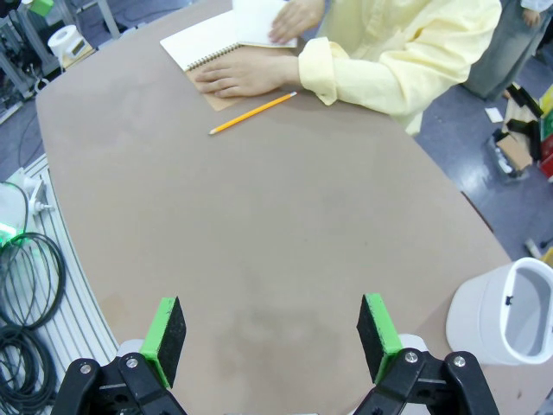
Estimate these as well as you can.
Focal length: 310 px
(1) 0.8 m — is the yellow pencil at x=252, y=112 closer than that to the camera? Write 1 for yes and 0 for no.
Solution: 1
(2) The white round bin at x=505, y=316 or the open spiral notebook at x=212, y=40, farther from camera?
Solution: the open spiral notebook
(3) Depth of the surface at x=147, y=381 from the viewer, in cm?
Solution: about 8.1 cm
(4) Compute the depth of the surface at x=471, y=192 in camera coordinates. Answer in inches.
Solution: about 59.5 in
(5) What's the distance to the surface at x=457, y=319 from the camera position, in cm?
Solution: about 37.8 cm
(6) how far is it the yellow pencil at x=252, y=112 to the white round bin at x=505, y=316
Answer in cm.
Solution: about 49.5 cm
